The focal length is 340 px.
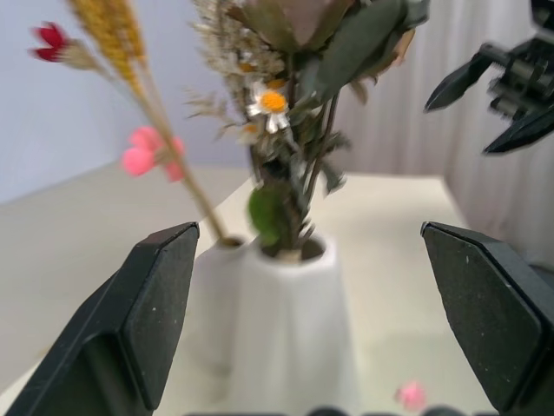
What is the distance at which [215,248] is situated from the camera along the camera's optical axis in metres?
0.26

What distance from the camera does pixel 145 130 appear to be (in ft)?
0.76

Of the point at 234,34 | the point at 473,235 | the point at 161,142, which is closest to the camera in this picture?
the point at 473,235

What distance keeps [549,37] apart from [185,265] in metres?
0.33

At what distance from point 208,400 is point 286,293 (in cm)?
12.2

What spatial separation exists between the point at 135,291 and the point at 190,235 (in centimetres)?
3.3

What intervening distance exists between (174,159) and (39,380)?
0.20 meters

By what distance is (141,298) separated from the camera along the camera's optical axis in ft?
0.21

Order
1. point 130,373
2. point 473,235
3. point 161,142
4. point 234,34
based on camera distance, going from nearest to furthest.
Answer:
1. point 130,373
2. point 473,235
3. point 234,34
4. point 161,142

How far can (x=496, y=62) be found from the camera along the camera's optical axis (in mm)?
287

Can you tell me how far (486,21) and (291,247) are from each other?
3.957 feet

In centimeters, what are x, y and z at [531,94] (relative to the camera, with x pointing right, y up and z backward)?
(20.2, 9.0, -26.7)

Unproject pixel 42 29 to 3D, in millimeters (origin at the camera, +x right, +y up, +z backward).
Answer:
(-139, 106, -201)

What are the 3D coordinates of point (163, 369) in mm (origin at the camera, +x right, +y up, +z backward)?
(-24, -35, -73)

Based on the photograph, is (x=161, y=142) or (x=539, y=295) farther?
(x=161, y=142)

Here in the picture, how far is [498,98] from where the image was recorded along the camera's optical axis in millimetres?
292

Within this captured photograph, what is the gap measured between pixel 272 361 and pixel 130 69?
0.20 m

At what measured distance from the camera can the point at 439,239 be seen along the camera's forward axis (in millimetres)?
94

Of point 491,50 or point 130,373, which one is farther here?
point 491,50

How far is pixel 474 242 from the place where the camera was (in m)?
0.08

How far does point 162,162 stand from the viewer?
23.8 cm

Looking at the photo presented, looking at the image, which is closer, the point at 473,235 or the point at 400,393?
the point at 473,235

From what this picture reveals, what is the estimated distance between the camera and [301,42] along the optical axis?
142 millimetres
